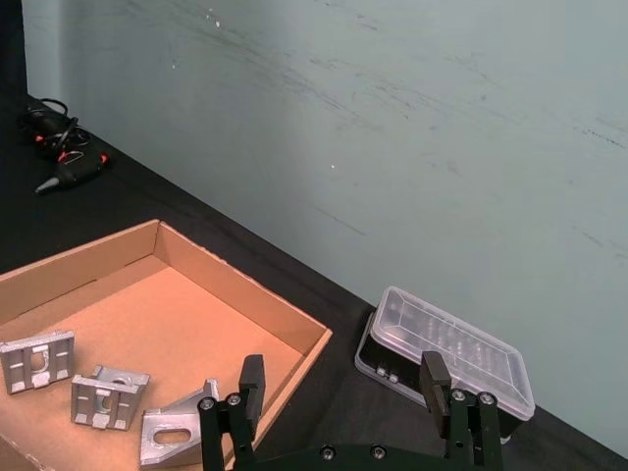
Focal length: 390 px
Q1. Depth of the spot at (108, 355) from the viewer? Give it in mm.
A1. 279 mm

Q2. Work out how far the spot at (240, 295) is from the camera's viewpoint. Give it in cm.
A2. 36.2 cm

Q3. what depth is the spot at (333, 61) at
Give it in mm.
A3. 661 mm

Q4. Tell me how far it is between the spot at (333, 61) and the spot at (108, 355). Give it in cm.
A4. 57.4 cm

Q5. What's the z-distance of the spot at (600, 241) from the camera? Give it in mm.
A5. 574 mm

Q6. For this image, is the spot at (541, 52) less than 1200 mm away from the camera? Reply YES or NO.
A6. YES

